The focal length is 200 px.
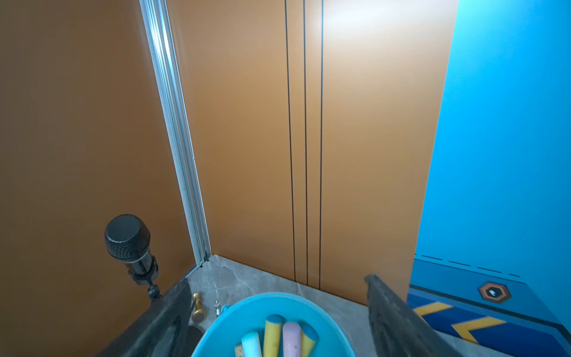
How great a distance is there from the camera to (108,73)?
0.436 m

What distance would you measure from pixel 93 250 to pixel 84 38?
1.343 ft

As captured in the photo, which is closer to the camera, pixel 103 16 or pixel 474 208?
pixel 474 208

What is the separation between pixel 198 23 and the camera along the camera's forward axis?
1.571ft

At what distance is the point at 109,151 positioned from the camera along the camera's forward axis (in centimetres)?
44.8

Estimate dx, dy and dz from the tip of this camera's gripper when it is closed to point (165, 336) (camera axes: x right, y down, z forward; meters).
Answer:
(-0.043, 0.005, -0.021)

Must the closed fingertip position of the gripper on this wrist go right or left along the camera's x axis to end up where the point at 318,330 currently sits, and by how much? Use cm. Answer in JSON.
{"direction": "right", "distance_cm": 5.8}

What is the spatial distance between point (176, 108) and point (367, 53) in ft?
1.611

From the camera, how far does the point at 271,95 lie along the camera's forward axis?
456 mm

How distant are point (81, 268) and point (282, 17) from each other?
63.7 centimetres

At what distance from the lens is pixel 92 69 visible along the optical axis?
411 millimetres

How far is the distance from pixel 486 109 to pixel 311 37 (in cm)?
31.6

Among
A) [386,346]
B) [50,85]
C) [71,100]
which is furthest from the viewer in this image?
[71,100]

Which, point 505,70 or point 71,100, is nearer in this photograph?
point 505,70

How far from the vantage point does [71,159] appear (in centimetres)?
39.2

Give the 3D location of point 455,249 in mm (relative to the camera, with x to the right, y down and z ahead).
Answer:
(348, 137, 393)

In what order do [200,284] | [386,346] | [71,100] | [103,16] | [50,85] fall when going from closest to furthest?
[386,346] < [50,85] < [71,100] < [103,16] < [200,284]

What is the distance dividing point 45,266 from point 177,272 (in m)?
0.318

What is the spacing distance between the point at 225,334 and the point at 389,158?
40.1 centimetres

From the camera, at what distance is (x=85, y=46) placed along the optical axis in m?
0.398

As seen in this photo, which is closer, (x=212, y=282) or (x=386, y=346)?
(x=386, y=346)

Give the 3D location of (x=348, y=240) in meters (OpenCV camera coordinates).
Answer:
(0.167, 0.149, 0.483)

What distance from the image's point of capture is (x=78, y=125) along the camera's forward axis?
1.305 ft

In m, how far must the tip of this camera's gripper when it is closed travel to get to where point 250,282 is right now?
0.548

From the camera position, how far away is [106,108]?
1.432 feet

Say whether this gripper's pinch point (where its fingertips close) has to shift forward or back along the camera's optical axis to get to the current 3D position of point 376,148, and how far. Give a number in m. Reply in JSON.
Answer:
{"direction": "forward", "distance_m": 0.304}

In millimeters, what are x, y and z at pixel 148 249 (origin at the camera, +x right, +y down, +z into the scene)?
(-186, 99, 284)
